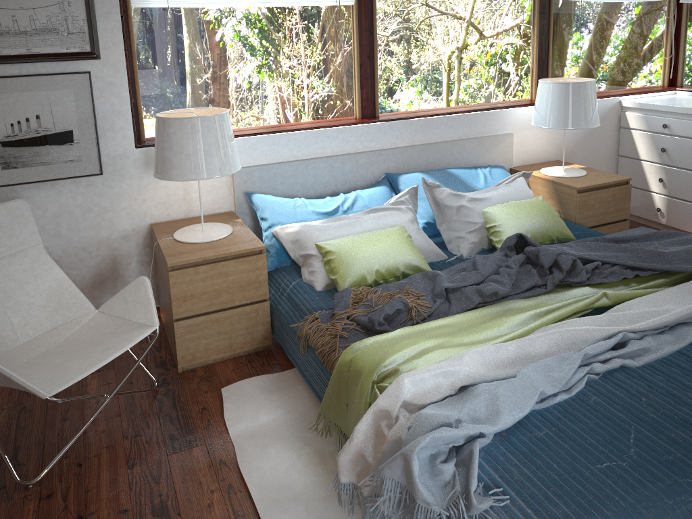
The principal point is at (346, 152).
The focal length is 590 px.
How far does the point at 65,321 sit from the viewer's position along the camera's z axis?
8.09 feet

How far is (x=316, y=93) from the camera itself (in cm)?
345

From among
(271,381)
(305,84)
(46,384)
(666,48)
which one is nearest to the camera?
(46,384)

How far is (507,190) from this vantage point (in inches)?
129

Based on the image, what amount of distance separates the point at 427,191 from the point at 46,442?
2.03 metres

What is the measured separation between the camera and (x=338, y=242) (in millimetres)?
2732

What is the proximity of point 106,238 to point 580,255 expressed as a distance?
2.25m

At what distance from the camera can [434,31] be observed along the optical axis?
3708 mm

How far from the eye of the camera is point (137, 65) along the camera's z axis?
300cm

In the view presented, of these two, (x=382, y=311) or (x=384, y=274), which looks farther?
(x=384, y=274)

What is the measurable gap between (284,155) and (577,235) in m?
1.67

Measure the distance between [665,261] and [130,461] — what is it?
2257 mm

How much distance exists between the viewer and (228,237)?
2767 millimetres

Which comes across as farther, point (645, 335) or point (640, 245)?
point (640, 245)

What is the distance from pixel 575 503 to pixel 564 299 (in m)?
1.00

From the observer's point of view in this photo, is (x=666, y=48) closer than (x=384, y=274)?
No

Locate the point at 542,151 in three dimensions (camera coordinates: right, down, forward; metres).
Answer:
(1.35, -0.01, 4.06)

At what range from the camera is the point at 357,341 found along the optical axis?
2213 millimetres

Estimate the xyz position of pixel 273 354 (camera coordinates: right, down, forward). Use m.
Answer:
(-0.33, 0.93, 2.71)

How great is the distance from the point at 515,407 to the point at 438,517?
382mm

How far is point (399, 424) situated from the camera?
1.66 metres

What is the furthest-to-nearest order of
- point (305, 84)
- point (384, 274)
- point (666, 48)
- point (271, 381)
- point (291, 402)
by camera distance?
point (666, 48), point (305, 84), point (384, 274), point (271, 381), point (291, 402)

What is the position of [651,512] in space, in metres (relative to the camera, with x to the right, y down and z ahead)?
(0.73, 0.86, 1.40)
